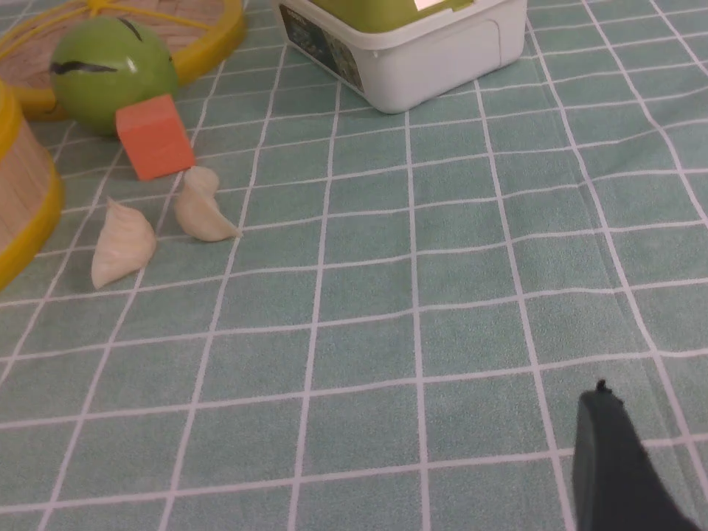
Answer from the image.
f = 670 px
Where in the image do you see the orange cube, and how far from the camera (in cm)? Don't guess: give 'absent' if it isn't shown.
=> (155,137), 41.6 cm
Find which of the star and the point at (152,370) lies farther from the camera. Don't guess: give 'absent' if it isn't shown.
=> absent
